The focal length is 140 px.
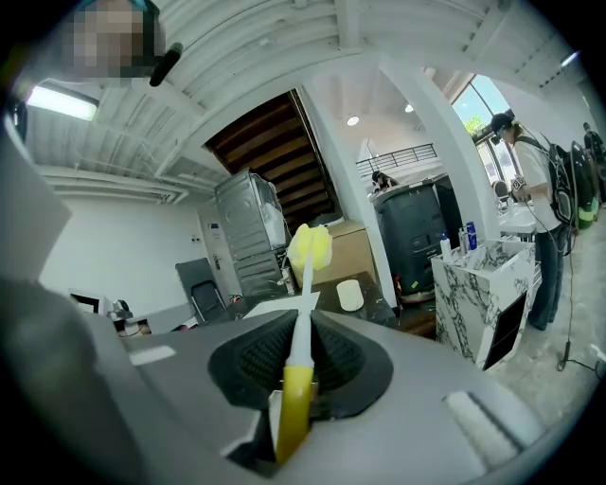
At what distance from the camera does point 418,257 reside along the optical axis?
0.985m

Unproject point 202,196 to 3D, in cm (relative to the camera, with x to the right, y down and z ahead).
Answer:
(-226.2, -96.3, 268.6)

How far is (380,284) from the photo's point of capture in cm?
101.5

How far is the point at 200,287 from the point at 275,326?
2.702 metres

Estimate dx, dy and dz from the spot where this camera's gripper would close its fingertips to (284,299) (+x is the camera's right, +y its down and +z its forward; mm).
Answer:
(-116, 314, 727)

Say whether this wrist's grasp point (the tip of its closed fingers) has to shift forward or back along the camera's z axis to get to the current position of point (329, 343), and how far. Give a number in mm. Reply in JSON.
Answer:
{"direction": "back", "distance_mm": 30}

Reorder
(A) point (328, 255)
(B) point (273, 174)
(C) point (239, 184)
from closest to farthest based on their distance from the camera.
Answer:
(A) point (328, 255) < (C) point (239, 184) < (B) point (273, 174)

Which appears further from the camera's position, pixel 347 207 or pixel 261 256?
pixel 347 207

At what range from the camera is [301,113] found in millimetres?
1422

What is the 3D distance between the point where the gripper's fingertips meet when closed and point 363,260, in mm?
810

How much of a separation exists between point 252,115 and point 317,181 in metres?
1.418

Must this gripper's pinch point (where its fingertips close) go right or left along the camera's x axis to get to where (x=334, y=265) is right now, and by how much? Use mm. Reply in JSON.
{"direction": "right", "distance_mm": 194}

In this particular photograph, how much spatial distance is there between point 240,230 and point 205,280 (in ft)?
5.368

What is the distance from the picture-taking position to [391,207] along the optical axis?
1.059 metres

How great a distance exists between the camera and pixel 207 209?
282.8 cm

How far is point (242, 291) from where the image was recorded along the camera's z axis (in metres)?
1.361

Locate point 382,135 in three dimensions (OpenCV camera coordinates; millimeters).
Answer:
(2046, -2754, 3000)

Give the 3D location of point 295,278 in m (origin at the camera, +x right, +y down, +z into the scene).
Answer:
(-0.061, 0.272, 0.973)

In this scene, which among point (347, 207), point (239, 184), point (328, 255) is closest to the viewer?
point (328, 255)

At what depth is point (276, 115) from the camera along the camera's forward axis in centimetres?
136.6

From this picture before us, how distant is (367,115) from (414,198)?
3.596m

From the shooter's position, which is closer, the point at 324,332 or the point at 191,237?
the point at 324,332

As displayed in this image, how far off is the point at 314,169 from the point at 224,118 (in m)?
1.448

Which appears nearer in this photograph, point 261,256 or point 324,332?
point 324,332

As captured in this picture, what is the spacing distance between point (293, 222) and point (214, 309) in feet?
7.495

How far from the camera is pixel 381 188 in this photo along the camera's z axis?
212.3 cm

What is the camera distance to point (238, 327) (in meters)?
0.066
